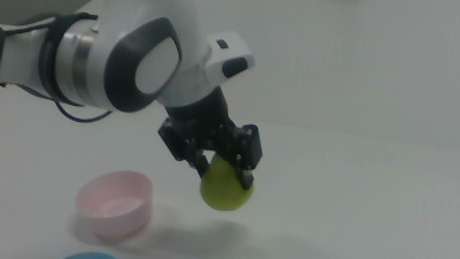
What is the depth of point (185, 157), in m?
1.109
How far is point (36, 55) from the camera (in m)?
0.889
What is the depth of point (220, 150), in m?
1.046
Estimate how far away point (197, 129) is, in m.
1.005
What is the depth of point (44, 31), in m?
0.894
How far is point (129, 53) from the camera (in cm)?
84.3
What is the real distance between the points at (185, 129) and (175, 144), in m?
0.086
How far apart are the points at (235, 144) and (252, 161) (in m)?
0.039
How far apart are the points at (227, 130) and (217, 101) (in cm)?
4.4
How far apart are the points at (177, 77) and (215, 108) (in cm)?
7.8
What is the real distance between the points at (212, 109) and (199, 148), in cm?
9.1
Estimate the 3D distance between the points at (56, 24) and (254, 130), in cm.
27.9
